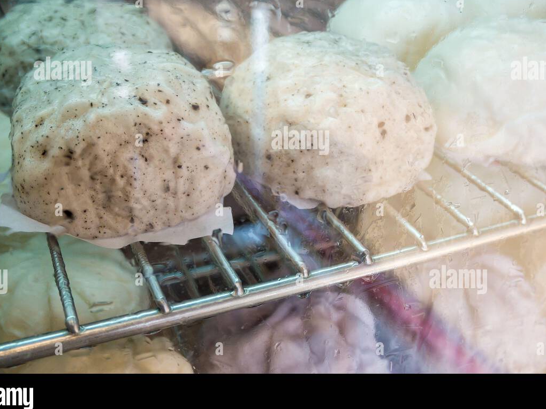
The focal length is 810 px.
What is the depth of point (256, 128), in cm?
37.4
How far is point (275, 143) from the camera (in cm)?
37.0
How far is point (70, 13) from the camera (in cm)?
39.8
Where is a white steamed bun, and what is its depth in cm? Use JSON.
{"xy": [514, 93], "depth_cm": 40.1}
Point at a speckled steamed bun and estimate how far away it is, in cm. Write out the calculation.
Pixel: (120, 144)
Opposite edges: (14, 155), (228, 136)
Apparent size = sqrt((228 - 14)^2 + (155 - 136)^2) = 215 px
Physical size: about 9.0 cm
Distance from the camera = focal length * physical size / apparent size = 810 * 9.0 / 215 = 33.9 cm
